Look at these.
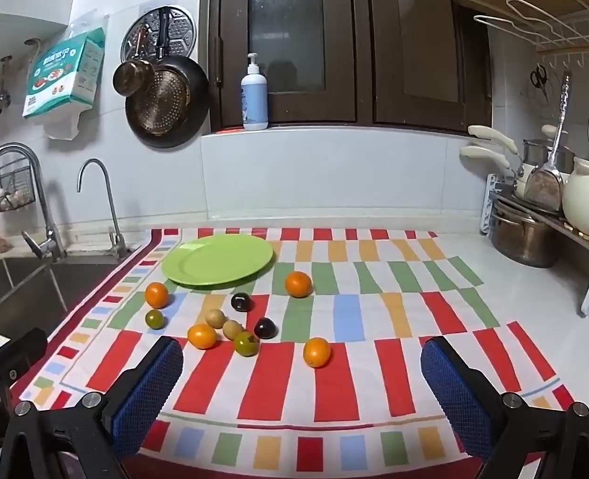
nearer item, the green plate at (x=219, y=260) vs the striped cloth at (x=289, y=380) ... striped cloth
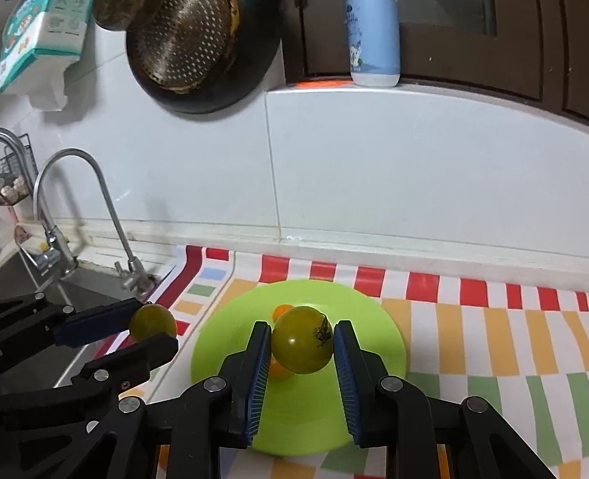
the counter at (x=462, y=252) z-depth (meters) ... 0.341
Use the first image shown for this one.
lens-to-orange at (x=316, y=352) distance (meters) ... 0.297
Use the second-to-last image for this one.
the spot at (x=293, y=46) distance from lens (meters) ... 0.604
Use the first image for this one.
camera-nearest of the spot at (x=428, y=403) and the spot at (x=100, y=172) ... spot at (x=428, y=403)
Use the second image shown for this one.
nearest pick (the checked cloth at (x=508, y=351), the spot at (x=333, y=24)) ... checked cloth at (x=508, y=351)
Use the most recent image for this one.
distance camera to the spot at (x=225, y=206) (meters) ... 0.414
